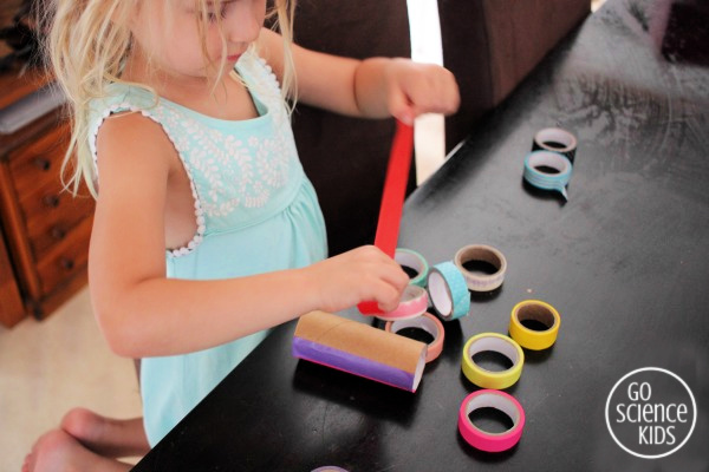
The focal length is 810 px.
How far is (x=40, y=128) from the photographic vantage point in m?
1.55

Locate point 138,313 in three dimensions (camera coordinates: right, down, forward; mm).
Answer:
(-185, 66, 699)

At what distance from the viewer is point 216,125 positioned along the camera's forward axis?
3.03ft

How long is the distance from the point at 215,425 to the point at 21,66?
1.17m

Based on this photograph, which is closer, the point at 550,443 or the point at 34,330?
the point at 550,443

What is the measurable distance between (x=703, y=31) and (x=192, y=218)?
85 centimetres

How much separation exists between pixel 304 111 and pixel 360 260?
0.43m

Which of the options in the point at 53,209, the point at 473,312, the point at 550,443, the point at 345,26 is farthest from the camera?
the point at 53,209

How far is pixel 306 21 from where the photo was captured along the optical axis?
1.08 m

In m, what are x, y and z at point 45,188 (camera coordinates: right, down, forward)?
(-0.61, -0.09, 1.61)

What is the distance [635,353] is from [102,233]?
492 mm

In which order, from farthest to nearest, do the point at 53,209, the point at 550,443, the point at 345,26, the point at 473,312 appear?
1. the point at 53,209
2. the point at 345,26
3. the point at 473,312
4. the point at 550,443

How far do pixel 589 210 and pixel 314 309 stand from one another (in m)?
0.35

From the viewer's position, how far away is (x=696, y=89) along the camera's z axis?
1120 millimetres

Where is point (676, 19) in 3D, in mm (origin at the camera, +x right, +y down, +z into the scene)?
(509, -343, 1287)

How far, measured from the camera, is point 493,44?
1.20 meters

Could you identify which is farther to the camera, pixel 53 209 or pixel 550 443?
pixel 53 209

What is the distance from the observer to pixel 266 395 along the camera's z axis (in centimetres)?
71

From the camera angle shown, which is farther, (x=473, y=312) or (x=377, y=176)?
(x=377, y=176)

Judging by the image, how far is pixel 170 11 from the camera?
0.75 metres

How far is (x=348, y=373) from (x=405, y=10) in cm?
67

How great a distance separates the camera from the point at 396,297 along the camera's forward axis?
74 cm

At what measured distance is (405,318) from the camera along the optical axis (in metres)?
0.76
